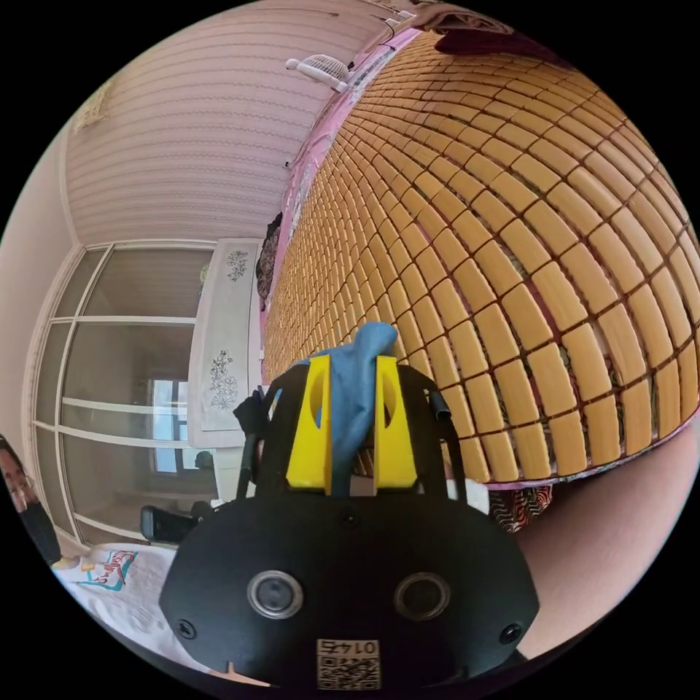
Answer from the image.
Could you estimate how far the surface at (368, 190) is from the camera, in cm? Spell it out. twenty-five centimetres
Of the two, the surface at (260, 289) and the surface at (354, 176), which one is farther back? the surface at (260, 289)
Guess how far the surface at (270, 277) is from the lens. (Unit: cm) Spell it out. one hundred twenty-two centimetres
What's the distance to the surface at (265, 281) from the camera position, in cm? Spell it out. one hundred thirty-one centimetres
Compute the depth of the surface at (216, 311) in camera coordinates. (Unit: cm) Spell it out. one hundred forty centimetres
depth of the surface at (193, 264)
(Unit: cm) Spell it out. one hundred fifty-eight centimetres
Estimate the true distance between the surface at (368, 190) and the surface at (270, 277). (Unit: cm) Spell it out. one hundred fifteen centimetres
